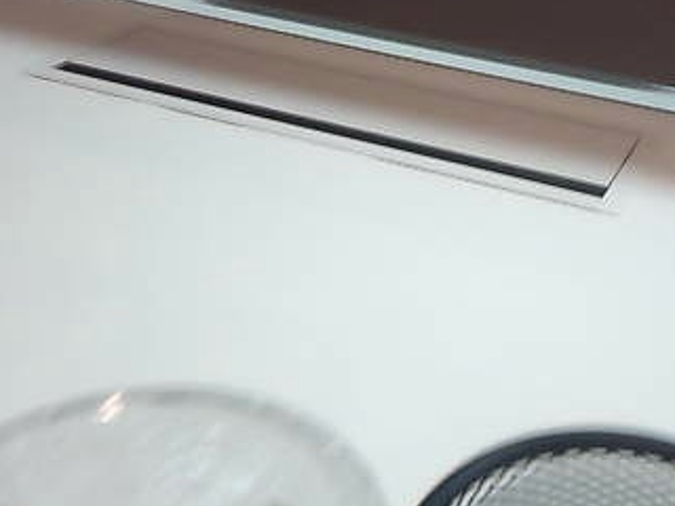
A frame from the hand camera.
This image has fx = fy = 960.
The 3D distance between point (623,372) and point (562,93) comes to 29.9 centimetres.
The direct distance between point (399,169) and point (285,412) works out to 20.9 centimetres.
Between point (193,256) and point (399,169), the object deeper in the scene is point (399,169).
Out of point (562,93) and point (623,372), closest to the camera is point (623,372).
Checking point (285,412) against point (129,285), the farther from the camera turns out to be point (129,285).
